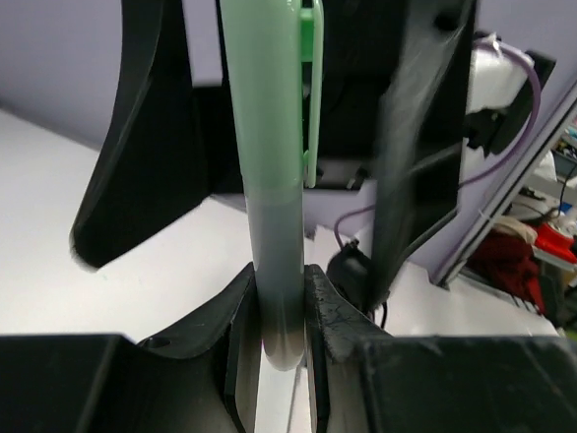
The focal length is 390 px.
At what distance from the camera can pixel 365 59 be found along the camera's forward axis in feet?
0.477

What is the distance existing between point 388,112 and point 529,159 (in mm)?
715

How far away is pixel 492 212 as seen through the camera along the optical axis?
0.757m

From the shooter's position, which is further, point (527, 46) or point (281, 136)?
point (527, 46)

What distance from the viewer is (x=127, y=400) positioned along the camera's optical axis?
0.033 metres

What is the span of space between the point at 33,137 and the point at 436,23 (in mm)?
802

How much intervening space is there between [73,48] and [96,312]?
558 millimetres

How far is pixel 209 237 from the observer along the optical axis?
2.201 feet

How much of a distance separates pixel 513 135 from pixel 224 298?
0.457 metres

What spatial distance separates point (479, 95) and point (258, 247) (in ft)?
1.117

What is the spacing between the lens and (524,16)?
2.016ft

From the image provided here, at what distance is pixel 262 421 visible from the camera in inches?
3.60

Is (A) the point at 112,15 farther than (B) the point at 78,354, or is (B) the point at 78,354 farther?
(A) the point at 112,15

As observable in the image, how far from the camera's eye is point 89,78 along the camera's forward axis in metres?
0.776

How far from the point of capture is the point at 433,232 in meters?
0.141

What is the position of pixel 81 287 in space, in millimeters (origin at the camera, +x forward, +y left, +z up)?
(482, 259, -89)

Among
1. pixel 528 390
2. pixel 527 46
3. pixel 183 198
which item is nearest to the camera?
pixel 528 390

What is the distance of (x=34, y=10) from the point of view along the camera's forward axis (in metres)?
0.735

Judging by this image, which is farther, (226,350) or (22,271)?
(22,271)

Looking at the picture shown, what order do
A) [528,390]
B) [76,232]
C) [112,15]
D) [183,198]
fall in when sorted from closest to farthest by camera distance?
1. [528,390]
2. [76,232]
3. [183,198]
4. [112,15]

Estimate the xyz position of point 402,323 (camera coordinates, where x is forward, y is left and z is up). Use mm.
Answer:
(666, -200, -188)

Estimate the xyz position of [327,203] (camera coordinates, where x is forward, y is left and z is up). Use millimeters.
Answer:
(825, -84, 28)

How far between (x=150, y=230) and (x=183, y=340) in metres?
0.078
